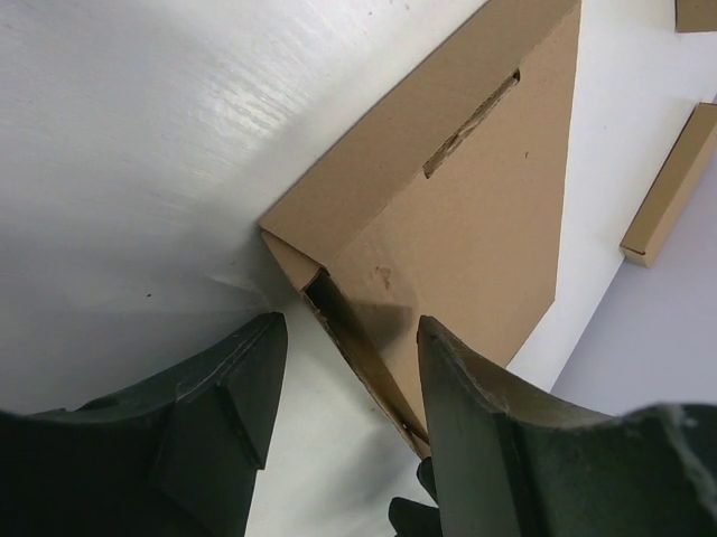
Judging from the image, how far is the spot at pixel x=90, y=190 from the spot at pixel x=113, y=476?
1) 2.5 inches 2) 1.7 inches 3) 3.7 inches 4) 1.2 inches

1

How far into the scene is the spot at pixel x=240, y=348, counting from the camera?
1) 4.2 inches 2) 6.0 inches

1

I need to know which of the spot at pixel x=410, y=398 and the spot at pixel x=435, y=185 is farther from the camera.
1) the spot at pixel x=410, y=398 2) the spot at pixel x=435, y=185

1

